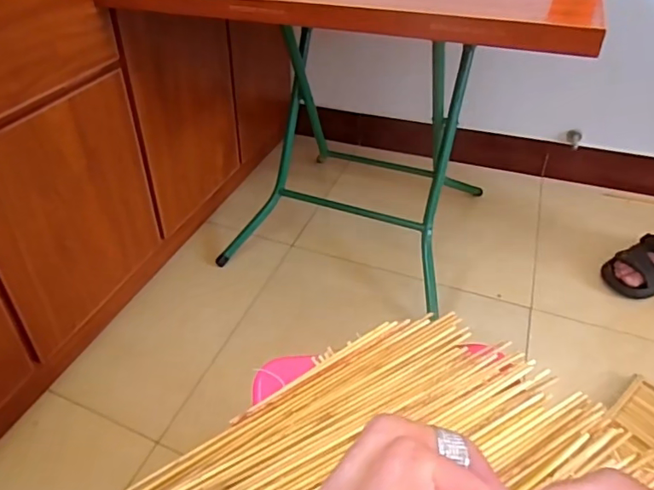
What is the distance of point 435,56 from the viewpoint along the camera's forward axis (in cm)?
96.5

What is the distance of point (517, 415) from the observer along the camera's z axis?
0.479 m

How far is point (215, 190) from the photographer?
1.396 metres

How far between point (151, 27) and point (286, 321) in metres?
0.697

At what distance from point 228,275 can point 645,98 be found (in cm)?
119.8

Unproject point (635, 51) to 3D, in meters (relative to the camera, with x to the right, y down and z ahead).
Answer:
(0.818, -0.525, 1.370)

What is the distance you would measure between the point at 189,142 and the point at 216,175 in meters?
0.183

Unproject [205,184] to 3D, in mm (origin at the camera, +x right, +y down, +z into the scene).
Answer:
(-328, -168, 1327)

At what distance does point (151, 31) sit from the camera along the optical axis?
96.4 cm

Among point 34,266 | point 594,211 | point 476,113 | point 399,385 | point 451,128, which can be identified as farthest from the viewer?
point 476,113

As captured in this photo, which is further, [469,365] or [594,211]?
[594,211]

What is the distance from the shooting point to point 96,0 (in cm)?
81.9

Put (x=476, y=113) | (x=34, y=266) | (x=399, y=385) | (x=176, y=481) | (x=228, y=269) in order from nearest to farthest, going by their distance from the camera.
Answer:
(x=176, y=481)
(x=399, y=385)
(x=34, y=266)
(x=228, y=269)
(x=476, y=113)

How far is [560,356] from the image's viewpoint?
112.7 cm

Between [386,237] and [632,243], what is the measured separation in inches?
23.03

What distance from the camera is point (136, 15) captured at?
3.006 feet

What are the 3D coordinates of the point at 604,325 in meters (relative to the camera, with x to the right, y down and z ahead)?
(0.592, 0.162, 1.176)

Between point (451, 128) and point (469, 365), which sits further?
point (451, 128)

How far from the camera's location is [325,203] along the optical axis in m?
1.268

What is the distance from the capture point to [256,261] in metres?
1.295

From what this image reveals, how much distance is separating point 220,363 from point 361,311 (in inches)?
13.03

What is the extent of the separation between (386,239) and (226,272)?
0.404 meters
